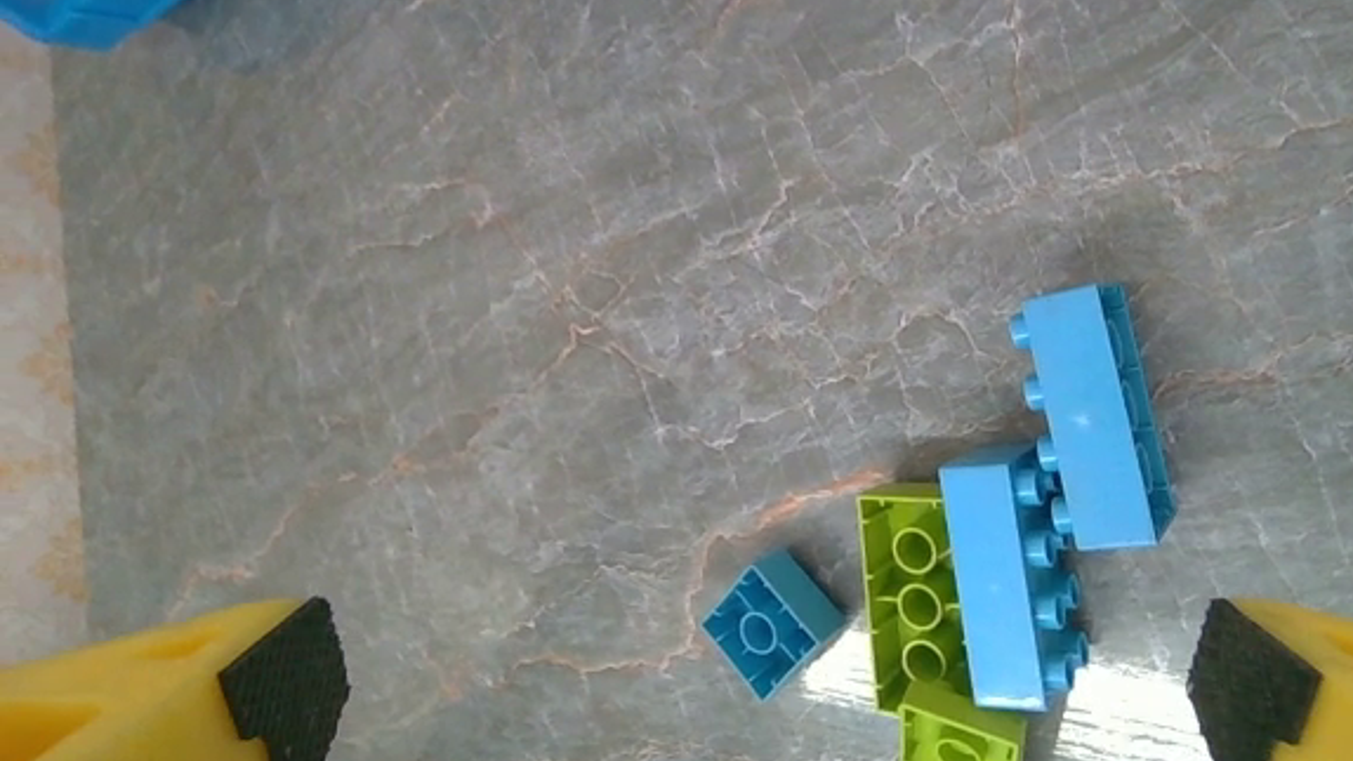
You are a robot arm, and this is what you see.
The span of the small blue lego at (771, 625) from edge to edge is 38 mm.
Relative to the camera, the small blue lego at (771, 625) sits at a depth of 284 mm.
